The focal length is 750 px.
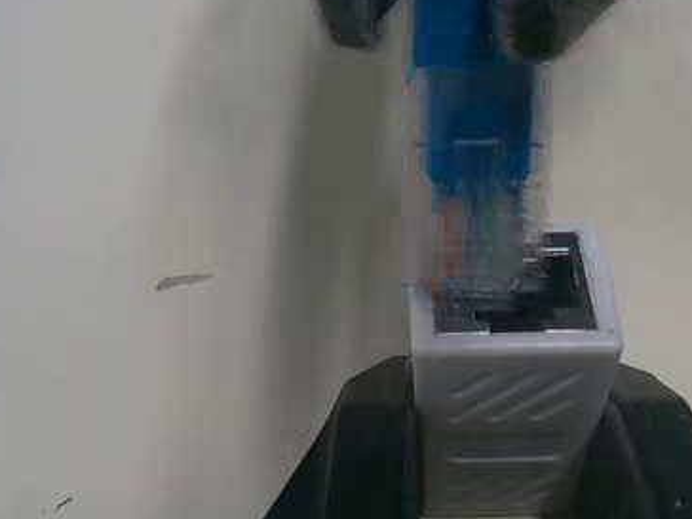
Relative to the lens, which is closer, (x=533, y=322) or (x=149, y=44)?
(x=533, y=322)

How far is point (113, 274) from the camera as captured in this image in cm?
12.9

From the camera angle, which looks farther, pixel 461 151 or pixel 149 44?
pixel 149 44

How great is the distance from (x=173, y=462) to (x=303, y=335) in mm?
27

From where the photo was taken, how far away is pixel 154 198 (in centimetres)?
14.2

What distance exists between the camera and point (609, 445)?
71mm

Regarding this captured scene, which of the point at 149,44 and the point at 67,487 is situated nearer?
the point at 67,487

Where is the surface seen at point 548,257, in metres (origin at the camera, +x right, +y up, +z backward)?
(0.021, 0.000, -0.076)

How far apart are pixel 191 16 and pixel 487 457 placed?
144 millimetres

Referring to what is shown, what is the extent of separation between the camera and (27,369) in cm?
11.6

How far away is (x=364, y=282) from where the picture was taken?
0.123 metres

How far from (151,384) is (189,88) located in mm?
77

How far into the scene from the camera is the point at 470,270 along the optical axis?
6.8 centimetres

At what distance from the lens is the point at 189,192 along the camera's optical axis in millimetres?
142

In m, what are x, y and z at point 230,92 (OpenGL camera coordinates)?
(-0.024, 0.035, -0.164)

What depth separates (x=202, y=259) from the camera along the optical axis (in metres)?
0.130

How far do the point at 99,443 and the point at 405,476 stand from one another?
5.6 cm

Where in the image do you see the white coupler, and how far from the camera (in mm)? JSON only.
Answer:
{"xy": [512, 396], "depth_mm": 72}
